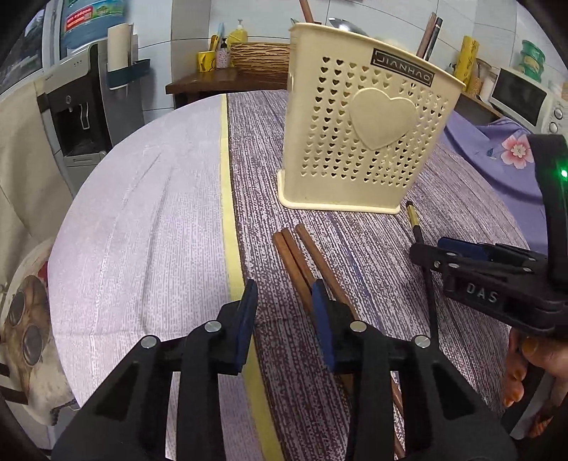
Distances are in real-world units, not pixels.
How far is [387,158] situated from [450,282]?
112 mm

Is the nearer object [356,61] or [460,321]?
[356,61]

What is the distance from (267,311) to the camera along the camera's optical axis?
13.3 cm

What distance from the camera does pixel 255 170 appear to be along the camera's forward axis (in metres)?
0.232

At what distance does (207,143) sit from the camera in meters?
0.264

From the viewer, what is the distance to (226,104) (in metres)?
0.360

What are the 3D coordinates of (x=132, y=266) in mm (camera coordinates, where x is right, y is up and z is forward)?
(-118, -28, 138)

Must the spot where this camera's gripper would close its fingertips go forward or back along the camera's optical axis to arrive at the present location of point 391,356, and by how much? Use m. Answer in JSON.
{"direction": "back", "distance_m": 0.067}

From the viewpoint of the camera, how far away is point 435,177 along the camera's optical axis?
0.288m

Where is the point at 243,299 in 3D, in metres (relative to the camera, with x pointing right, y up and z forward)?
(-0.019, -0.033, 0.099)

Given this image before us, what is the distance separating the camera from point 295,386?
10.2cm

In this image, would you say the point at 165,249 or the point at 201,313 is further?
the point at 165,249

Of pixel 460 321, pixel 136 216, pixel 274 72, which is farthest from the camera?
pixel 274 72

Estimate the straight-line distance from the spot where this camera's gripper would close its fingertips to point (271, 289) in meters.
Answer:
0.017

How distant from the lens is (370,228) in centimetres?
19.3

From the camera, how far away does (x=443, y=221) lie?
8.51 inches

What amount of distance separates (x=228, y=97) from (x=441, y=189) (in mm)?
436

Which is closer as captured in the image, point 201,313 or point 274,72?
point 201,313

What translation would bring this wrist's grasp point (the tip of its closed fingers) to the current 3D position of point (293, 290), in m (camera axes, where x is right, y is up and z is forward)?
(0.007, -0.007, 0.015)

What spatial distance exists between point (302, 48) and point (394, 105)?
0.074 metres

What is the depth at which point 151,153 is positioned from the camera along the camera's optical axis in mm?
243

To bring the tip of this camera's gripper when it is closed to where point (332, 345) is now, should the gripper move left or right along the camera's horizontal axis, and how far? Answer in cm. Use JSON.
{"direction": "right", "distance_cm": 1.8}

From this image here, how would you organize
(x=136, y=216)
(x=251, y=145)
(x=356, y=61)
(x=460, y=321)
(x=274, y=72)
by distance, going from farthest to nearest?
1. (x=274, y=72)
2. (x=251, y=145)
3. (x=136, y=216)
4. (x=460, y=321)
5. (x=356, y=61)

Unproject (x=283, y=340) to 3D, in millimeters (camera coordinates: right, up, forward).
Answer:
(0, -68, 121)

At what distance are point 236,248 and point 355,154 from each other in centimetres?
11.7

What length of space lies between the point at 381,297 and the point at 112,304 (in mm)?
199

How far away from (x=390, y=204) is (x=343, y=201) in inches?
2.10
